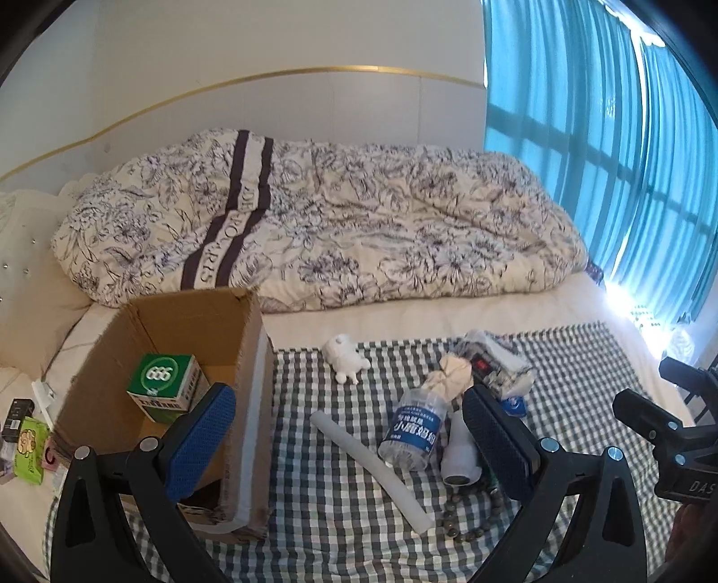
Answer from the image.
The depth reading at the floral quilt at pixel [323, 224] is 0.694 metres.
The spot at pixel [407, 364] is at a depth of 0.420 metres.
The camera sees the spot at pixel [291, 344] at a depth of 0.466 metres.
